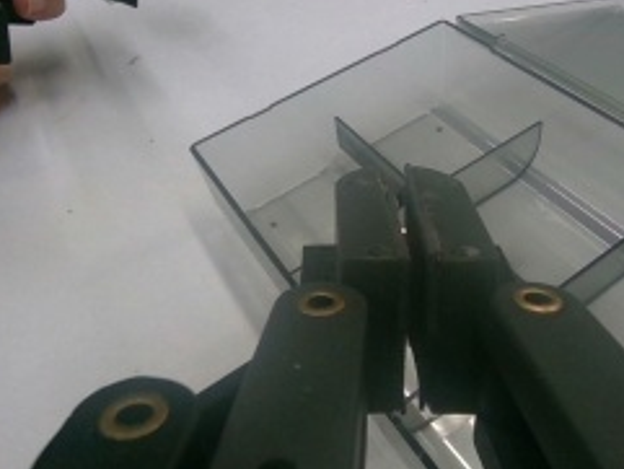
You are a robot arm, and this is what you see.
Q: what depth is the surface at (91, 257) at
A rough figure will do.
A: 250 mm
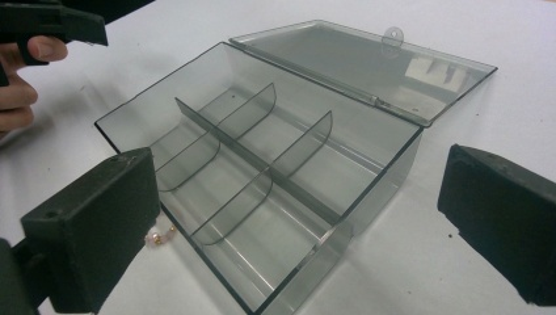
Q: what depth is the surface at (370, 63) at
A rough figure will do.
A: 261 mm
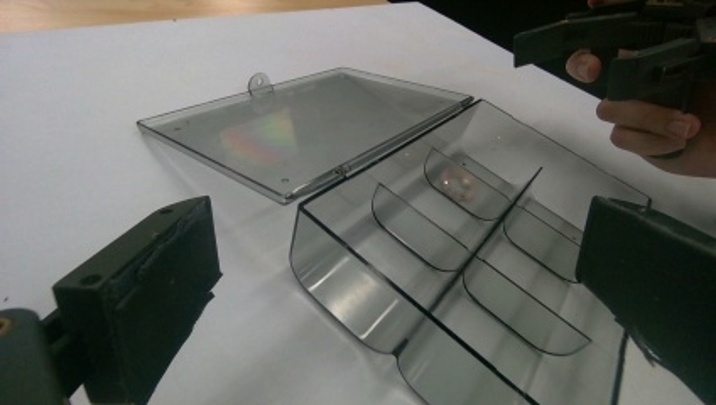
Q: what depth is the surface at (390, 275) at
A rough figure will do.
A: 185 mm
